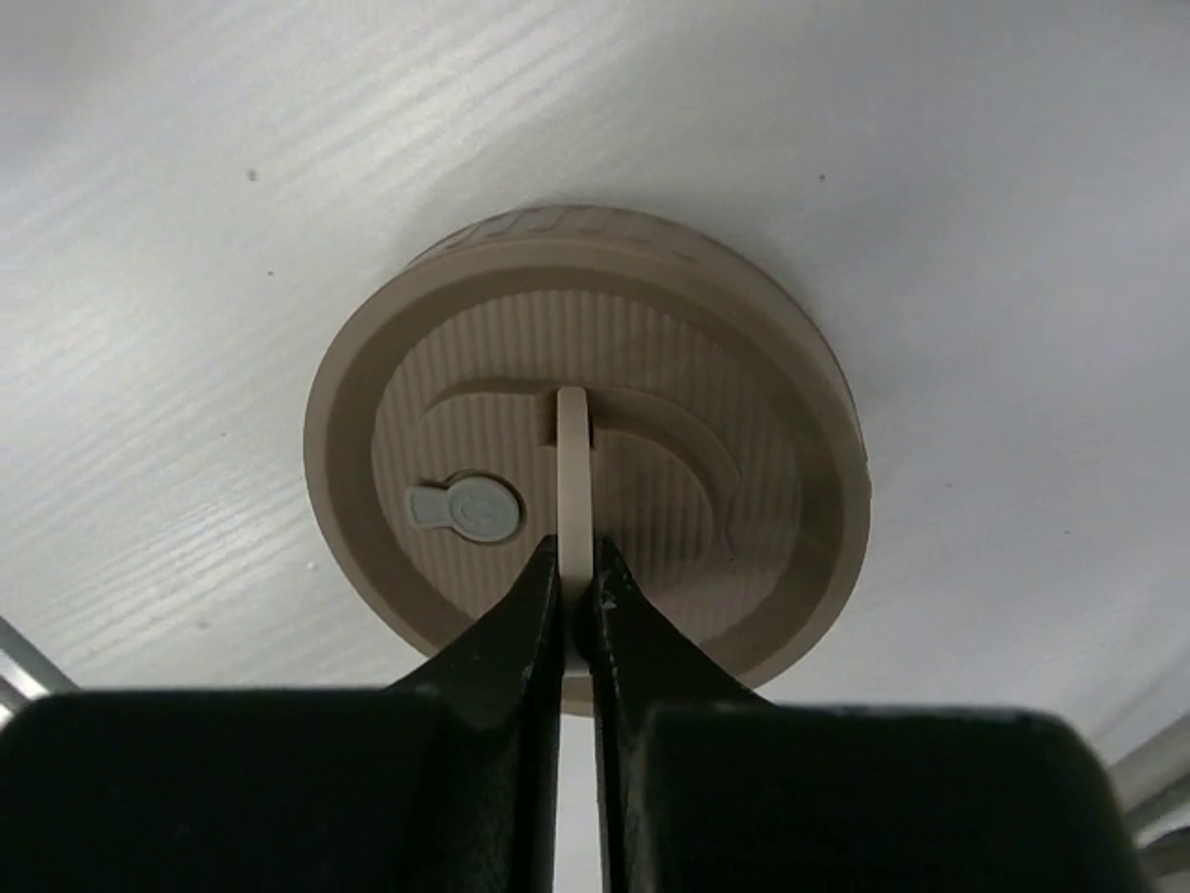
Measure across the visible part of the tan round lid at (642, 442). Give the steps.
Real size ≈ 10.8 cm
Opposite edges: (307, 411), (865, 463)
Apparent size = √((865 - 307)² + (463 - 411)²) = 560 px
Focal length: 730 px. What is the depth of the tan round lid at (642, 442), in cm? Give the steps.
Distance = focal length × real size / apparent size = 730 × 10.8 / 560 = 14.1 cm
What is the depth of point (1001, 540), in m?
0.18
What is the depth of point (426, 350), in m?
0.14
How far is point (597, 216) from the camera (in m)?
0.14
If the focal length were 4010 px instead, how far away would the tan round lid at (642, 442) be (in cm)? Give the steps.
Distance = focal length × real size / apparent size = 4010 × 10.8 / 560 = 77.3 cm
